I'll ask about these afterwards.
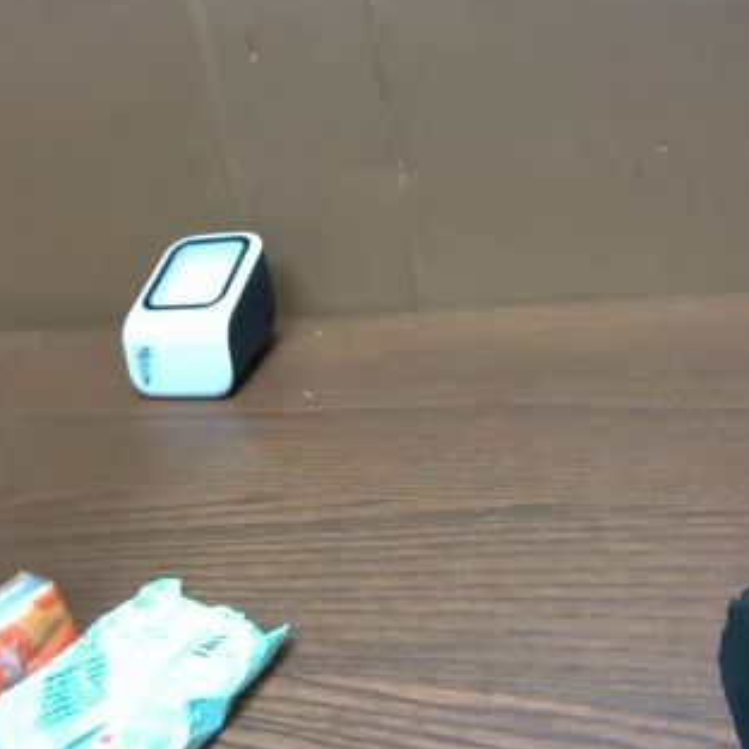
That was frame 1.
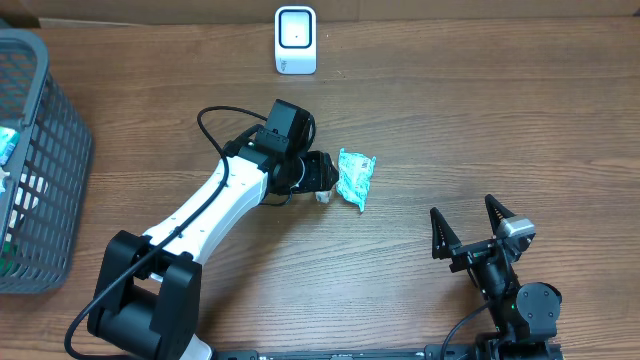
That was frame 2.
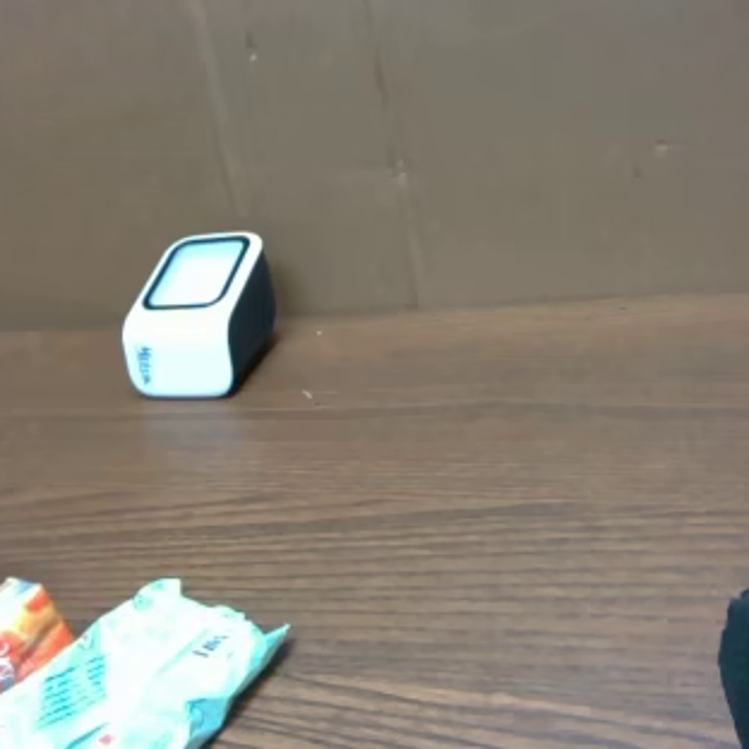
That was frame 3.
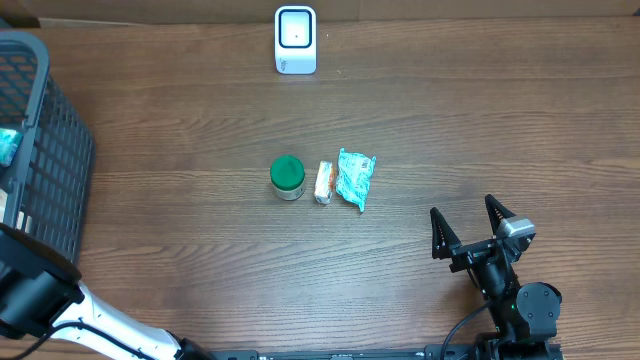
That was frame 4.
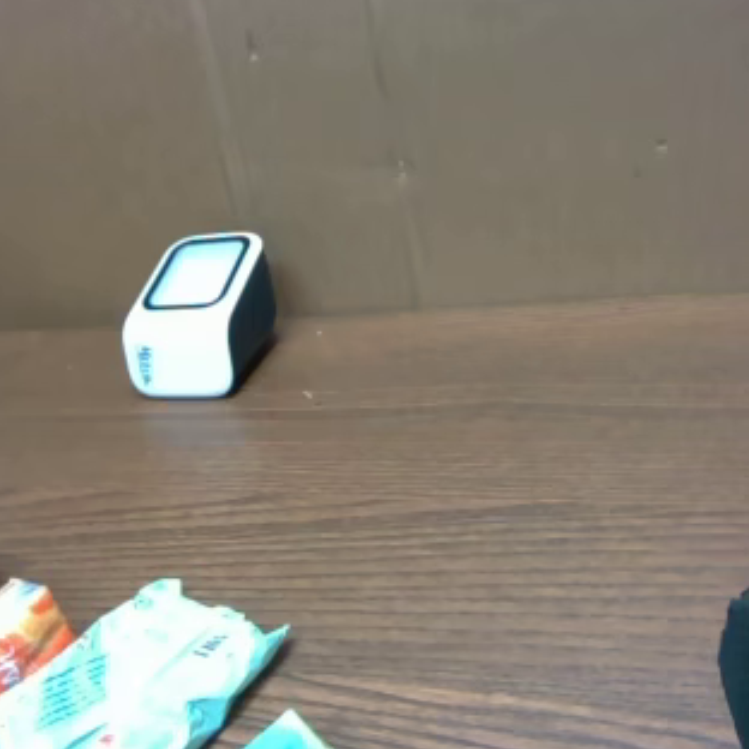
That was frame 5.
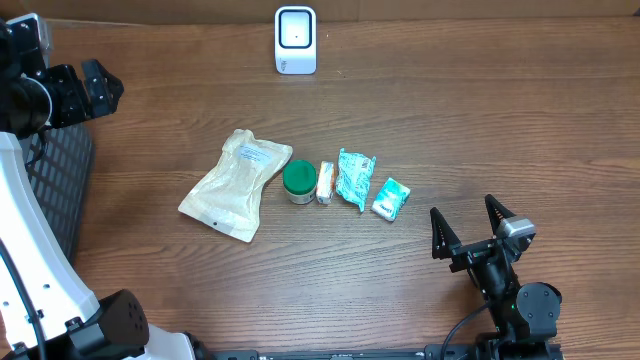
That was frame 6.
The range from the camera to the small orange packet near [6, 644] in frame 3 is 310 mm.
